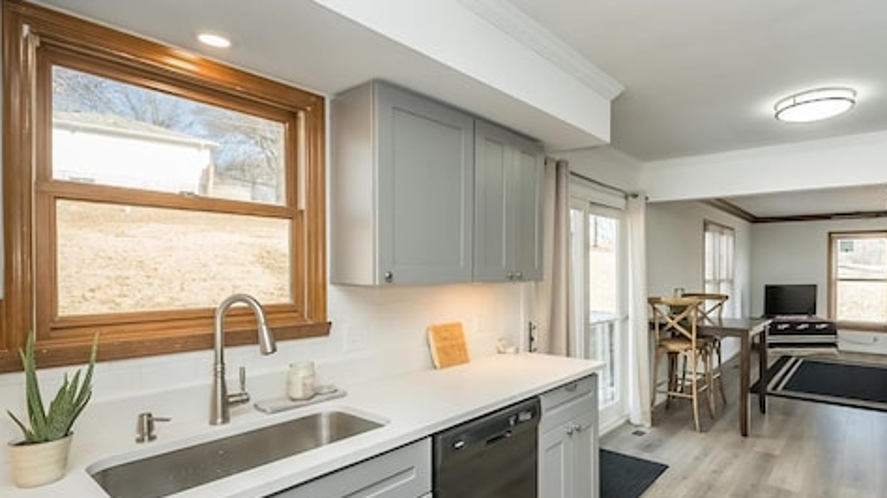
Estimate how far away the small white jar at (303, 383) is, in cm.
183.6
